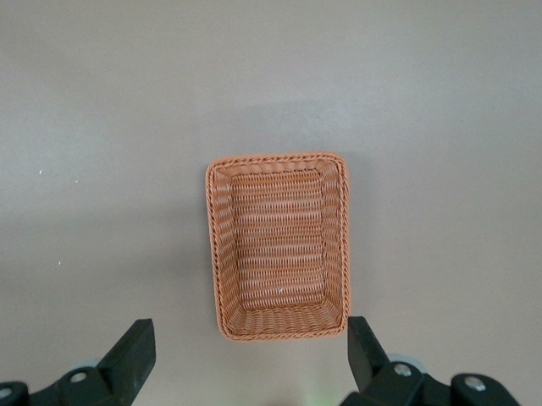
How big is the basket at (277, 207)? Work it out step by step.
Real size ≈ 33.1 cm
Edges: (275, 155), (284, 338)
Apparent size = √((284 - 275)² + (338 - 155)²) = 183 px
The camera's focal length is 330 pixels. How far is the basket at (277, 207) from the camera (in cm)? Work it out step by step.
Distance from the camera = focal length × real size / apparent size = 330 × 33.1 / 183 = 59.7 cm
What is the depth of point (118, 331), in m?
0.672
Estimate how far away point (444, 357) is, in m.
0.669
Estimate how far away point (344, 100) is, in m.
0.591
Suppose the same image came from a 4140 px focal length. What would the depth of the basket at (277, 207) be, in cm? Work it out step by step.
Distance from the camera = focal length × real size / apparent size = 4140 × 33.1 / 183 = 748.8 cm
